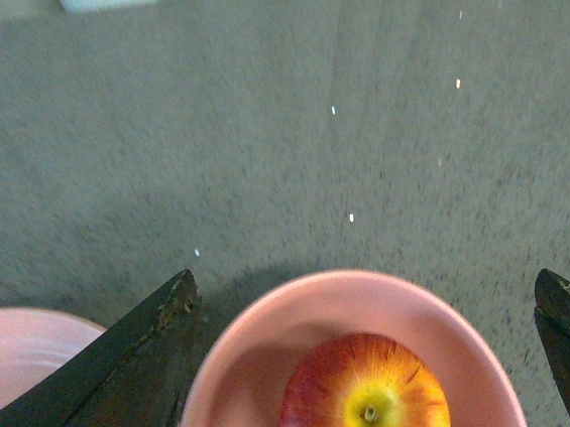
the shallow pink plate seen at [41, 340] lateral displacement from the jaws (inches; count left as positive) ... +5.7
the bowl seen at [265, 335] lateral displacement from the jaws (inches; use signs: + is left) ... +1.3
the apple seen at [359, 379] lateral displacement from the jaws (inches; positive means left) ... -0.2
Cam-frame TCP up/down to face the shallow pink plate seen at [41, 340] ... down
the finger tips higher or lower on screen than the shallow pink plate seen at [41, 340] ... higher
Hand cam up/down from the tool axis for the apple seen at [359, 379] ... down
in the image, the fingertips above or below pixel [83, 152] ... below
